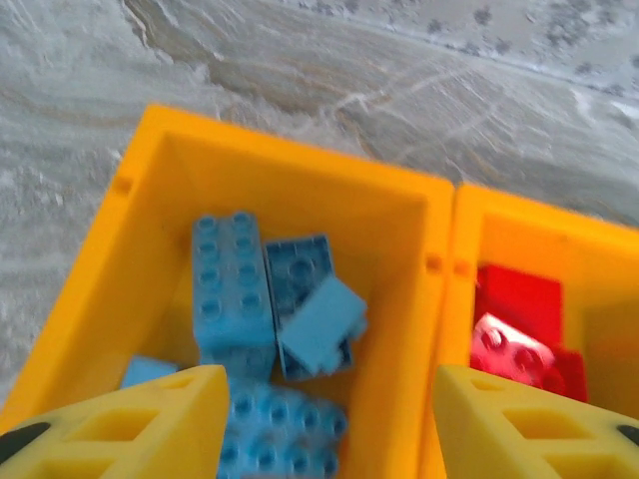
The orange-yellow bin at column 291, row 170 is it farther from camera than pixel column 396, row 427? Yes
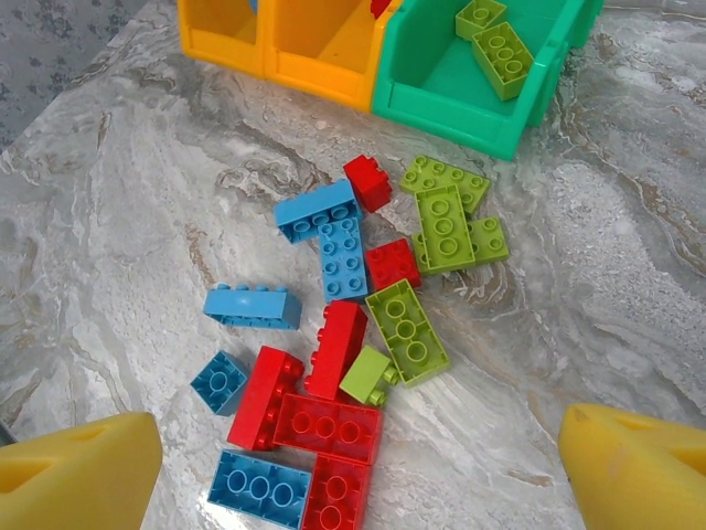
Pixel column 72, row 279 is it farther from camera than pixel column 327, row 328? Yes
